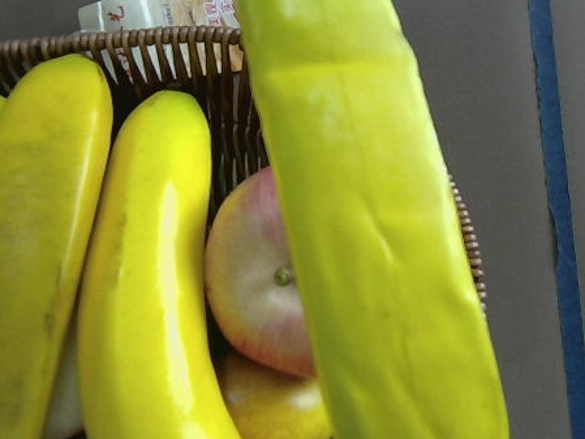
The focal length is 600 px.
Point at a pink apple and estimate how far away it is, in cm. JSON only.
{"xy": [250, 279], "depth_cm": 20.1}
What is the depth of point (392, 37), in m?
0.140
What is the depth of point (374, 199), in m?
0.128
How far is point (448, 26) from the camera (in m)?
0.283
